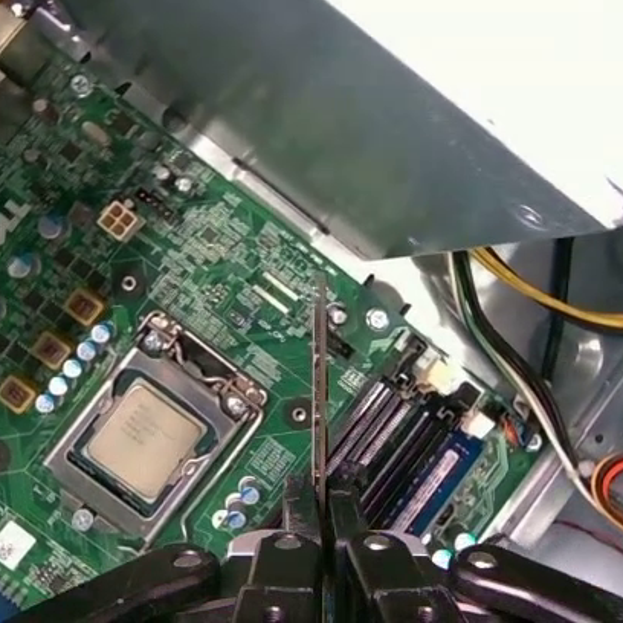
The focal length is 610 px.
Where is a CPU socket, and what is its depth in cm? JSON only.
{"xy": [144, 443], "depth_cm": 20.5}
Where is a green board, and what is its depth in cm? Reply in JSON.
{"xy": [209, 260], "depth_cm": 21.5}
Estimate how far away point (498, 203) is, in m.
0.094
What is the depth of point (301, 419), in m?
0.215
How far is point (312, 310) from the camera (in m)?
0.218
